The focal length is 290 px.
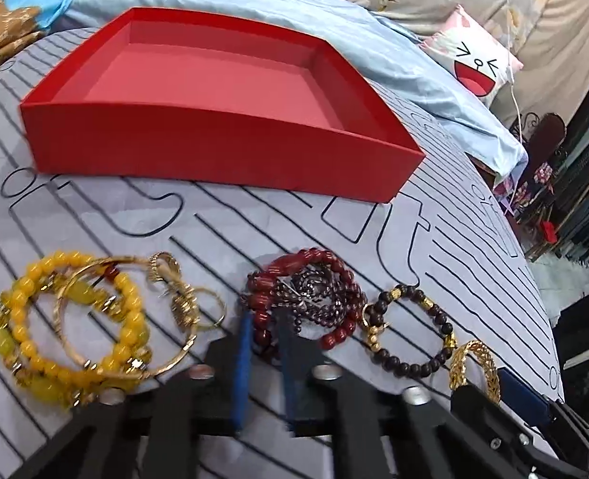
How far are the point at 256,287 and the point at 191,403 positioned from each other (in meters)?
0.071

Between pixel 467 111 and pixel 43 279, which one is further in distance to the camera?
pixel 467 111

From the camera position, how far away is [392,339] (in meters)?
0.150

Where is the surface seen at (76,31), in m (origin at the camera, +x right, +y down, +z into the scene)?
(-0.288, -0.290, 0.238)

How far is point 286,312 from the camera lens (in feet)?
0.387

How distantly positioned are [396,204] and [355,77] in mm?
130

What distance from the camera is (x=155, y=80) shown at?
0.209 metres

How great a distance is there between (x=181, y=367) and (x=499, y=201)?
1.103m

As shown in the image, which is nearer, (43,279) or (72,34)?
(43,279)

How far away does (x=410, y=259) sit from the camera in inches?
7.50

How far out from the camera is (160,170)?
0.143 metres

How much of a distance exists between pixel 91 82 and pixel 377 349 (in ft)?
0.920

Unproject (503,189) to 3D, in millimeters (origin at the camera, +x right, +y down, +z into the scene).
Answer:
(704, -162, 788)

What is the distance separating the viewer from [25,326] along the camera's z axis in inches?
3.12

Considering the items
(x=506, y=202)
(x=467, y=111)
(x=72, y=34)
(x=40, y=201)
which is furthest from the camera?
(x=506, y=202)

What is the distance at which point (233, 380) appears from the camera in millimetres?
77

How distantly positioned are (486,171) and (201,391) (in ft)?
2.538

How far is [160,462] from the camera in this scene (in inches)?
1.68

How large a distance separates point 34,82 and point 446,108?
0.698 metres

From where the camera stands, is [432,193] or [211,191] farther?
[432,193]

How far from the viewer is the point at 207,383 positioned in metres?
0.072

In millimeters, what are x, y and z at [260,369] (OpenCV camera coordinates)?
(-13, 56, 117)

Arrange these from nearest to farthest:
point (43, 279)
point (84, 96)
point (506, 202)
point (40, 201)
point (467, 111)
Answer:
1. point (43, 279)
2. point (40, 201)
3. point (84, 96)
4. point (467, 111)
5. point (506, 202)
